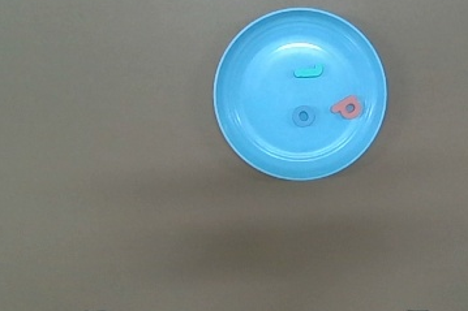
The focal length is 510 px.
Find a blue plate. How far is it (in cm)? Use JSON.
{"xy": [300, 81], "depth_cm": 59.2}
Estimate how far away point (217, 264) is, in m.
0.633
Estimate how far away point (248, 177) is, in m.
0.616
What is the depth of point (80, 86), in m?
0.592
